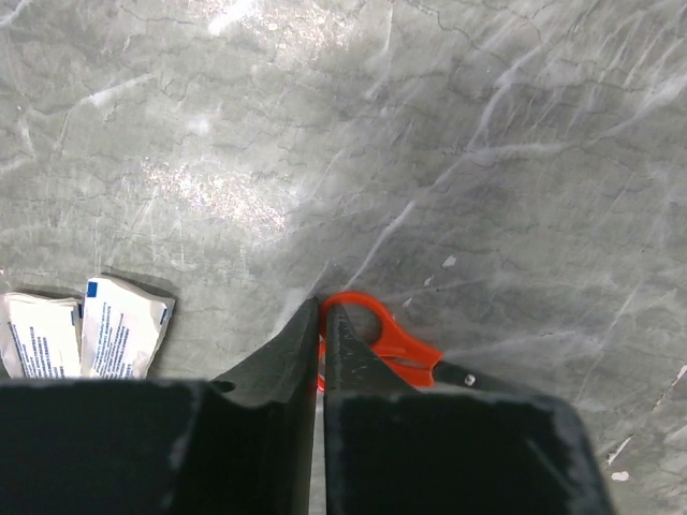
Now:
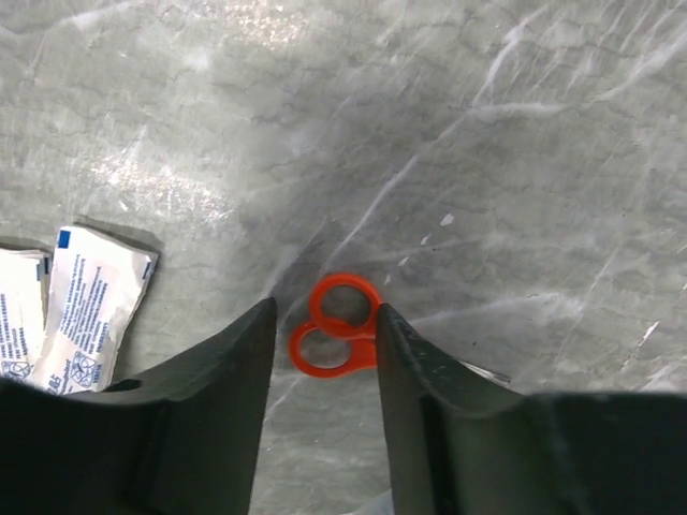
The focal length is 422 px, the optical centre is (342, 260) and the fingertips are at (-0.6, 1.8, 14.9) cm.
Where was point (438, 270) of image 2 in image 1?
[443, 310]
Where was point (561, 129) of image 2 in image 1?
[565, 167]
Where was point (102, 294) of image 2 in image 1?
[125, 339]
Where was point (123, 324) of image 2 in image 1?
[146, 364]
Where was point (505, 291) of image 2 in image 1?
[515, 330]
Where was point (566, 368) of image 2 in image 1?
[589, 407]
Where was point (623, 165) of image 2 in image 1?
[637, 200]
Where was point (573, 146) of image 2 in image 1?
[580, 184]
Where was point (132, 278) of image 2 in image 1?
[151, 324]
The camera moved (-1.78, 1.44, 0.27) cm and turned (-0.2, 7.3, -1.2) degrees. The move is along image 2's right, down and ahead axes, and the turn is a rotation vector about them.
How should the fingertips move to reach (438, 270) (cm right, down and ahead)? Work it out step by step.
Same point in image 1: (443, 310)
Lens distortion: small
Corrected for the turn = (443, 310) rotated by (0.2, -7.3, 1.2) degrees = (386, 309)
Parallax in x = 386 - 438 = -52 px
Pixels from centre = 386 - 342 = 44 px
Depth = (focal length × move right - pixels from centre × move ahead) / parallax = (422 × (-1.78) - 44 × 0.27) / (-52) = (-751.16 - 11.88) / (-52) = -763.04 / (-52) = 14.7 cm
Right of the camera = (x - centre x) × depth / focal length = (438 - 342) × 14.7 / 422 = 3.3 cm
Down from the camera = (y - centre y) × depth / focal length = (270 - 260) × 14.7 / 422 = 0.3 cm
Offset = (right, down, depth) - fingertips = (3.3, 0.3, 14.7) - (-0.6, 1.8, 14.9) = (3.9, -1.5, -0.2) cm
If I closed now, would that point be between the fingertips? maybe
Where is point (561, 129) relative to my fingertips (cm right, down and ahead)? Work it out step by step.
Same point in image 1: (565, 167)
Lens distortion: small
Corrected for the turn = (565, 167) rotated by (0.2, -7.3, 1.2) degrees = (502, 175)
Parallax in x = 502 - 561 = -59 px
Pixels from centre = 502 - 342 = 160 px
Depth = (focal length × move right - pixels from centre × move ahead) / parallax = (422 × (-1.78) - 160 × 0.27) / (-59) = (-751.16 - 43.2) / (-59) = -794.36 / (-59) = 13.5 cm
Right of the camera = (x - centre x) × depth / focal length = (561 - 342) × 13.5 / 422 = 7.0 cm
Down from the camera = (y - centre y) × depth / focal length = (129 - 260) × 13.5 / 422 = -4.2 cm
Offset = (right, down, depth) - fingertips = (7.0, -4.2, 13.5) - (-0.6, 1.8, 14.9) = (7.6, -6.0, -1.4) cm
If I closed now, would that point be between the fingertips? no
